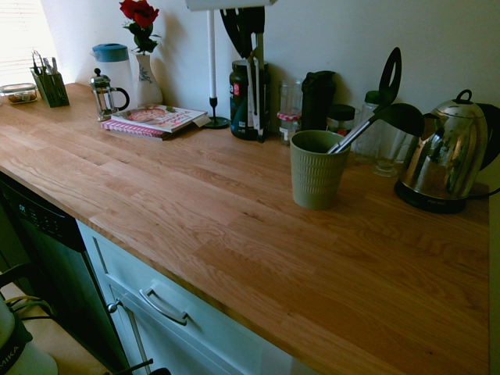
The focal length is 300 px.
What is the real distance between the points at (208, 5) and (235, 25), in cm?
6.2
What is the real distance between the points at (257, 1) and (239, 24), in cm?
6.7
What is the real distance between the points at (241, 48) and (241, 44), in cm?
0.7
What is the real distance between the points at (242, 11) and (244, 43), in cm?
6.0
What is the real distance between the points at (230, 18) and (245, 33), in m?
0.038
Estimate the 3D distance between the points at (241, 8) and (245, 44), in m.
0.068
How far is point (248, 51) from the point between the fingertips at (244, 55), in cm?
1.1
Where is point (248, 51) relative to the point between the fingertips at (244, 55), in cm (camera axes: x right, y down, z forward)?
0.7, -0.4, -1.0
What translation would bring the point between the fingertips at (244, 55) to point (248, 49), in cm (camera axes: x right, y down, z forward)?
0.8, -0.7, -1.0
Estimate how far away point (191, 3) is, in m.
0.598
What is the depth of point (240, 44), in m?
0.616
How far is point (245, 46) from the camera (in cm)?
61.7
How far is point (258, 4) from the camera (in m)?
0.532
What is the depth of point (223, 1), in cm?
56.1
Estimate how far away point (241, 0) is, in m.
0.541
